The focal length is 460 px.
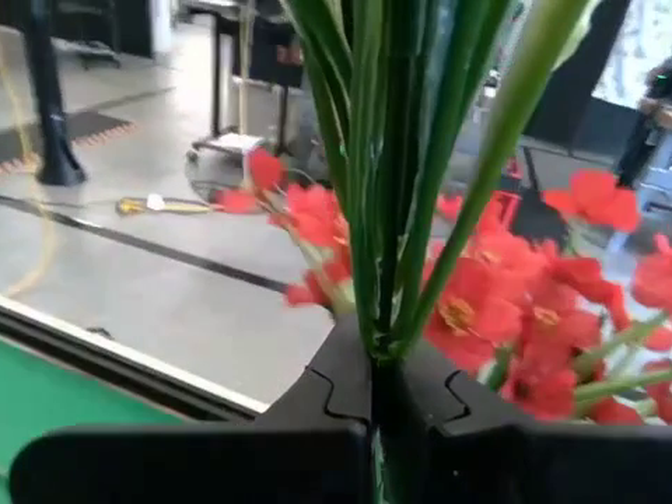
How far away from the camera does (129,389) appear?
0.428m

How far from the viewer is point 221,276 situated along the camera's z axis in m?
2.090

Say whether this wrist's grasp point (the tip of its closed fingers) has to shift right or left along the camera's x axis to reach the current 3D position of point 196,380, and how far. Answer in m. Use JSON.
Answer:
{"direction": "left", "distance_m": 0.145}

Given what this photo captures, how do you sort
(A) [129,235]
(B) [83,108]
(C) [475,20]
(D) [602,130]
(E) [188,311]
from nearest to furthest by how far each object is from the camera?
(C) [475,20], (E) [188,311], (A) [129,235], (B) [83,108], (D) [602,130]

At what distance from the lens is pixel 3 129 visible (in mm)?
3172

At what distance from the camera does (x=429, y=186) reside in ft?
0.263

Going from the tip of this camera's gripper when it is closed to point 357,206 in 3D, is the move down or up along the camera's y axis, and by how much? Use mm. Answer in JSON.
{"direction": "up", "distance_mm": 28}

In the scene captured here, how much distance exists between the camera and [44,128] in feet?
8.090

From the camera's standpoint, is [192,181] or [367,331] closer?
[367,331]

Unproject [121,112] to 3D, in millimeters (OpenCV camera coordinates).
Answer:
(-1835, -1187, 3824)

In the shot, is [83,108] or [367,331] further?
[83,108]

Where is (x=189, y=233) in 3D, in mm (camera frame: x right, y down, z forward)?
(-770, -99, 2370)

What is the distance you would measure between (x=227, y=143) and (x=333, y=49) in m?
3.312

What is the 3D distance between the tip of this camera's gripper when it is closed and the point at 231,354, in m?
1.656

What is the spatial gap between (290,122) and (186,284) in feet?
5.680

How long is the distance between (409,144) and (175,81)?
554.9cm

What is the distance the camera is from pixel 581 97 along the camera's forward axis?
15.955ft

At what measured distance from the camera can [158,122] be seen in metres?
3.756

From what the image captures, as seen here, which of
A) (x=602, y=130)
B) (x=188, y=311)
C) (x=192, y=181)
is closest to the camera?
(x=188, y=311)

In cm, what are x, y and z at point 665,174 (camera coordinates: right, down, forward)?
(193.8, -45.8, 268.7)

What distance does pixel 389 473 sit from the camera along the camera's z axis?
3.33 inches

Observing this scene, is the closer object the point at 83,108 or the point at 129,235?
the point at 129,235

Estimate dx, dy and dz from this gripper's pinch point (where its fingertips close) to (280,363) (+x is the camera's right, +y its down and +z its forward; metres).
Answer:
(-0.216, 0.394, 1.572)

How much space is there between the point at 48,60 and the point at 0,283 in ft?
4.074

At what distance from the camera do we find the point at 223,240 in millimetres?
2355

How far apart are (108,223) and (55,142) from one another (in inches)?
25.02

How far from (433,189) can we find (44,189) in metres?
2.980
